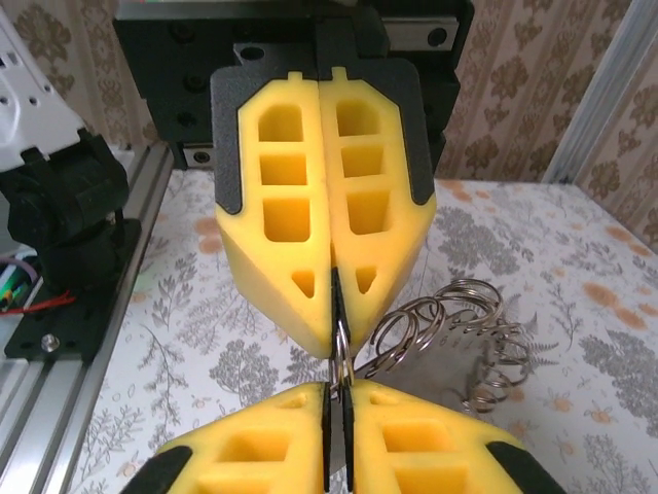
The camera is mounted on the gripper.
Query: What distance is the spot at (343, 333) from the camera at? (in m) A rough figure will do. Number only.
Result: 0.09
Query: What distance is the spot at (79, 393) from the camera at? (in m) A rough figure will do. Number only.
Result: 0.32
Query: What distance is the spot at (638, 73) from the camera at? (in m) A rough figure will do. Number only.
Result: 0.66
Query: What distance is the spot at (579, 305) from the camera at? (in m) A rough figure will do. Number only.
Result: 0.48
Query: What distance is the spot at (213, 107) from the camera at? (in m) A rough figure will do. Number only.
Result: 0.10
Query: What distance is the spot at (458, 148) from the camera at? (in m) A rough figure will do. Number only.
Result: 0.75
